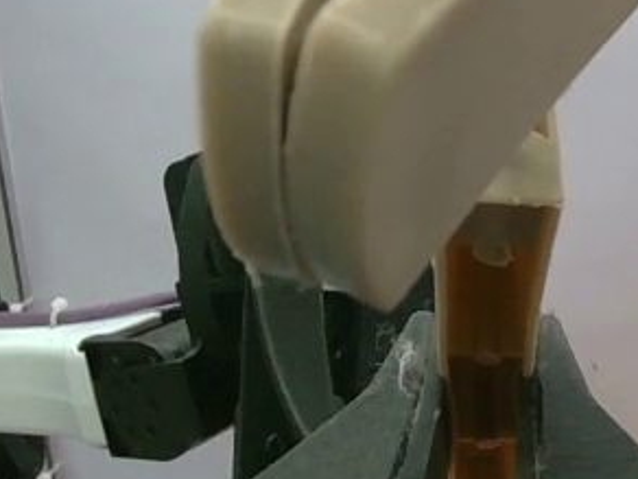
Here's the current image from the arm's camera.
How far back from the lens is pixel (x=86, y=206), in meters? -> Estimated at 0.84 meters.
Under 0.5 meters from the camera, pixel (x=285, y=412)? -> Yes
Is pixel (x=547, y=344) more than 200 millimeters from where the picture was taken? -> No
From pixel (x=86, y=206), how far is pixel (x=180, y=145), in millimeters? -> Just about 101 millimeters.
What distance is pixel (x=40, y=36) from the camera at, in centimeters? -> It's about 82 centimeters away.
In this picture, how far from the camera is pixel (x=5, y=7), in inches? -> I'd say 32 inches.
